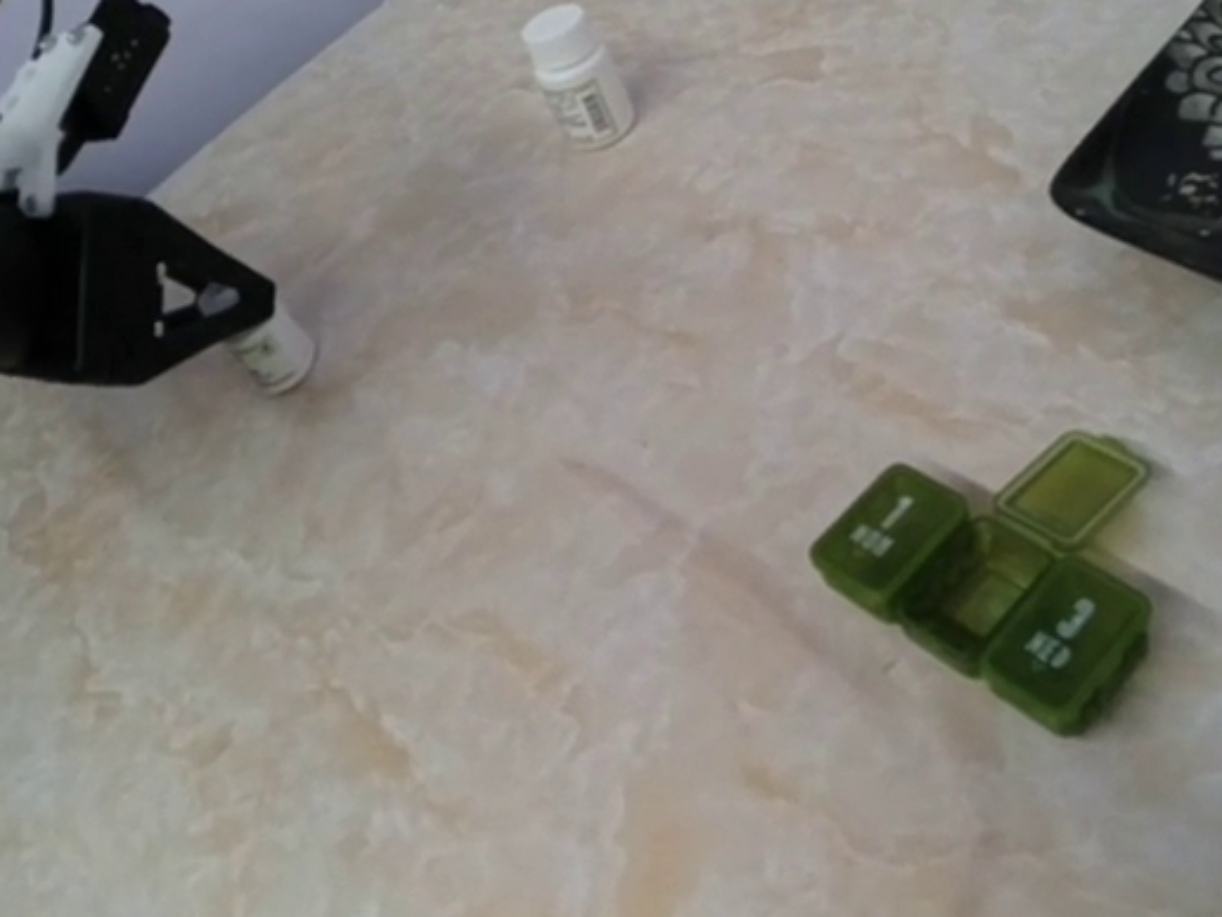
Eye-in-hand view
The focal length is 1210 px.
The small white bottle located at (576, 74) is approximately 3 cm in width.
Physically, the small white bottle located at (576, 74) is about 6 cm in length.
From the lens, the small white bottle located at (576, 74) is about 50 cm away.
